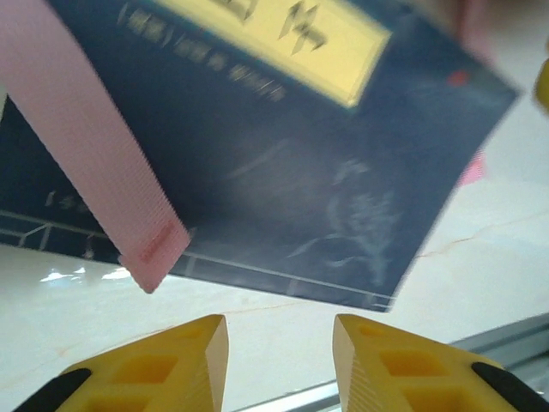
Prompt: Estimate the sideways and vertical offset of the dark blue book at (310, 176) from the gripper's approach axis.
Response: 0.5in right / 0.9in up

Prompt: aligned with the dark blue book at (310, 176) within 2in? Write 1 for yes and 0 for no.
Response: 1

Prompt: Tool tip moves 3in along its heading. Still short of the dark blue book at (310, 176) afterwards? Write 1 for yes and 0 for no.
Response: 0

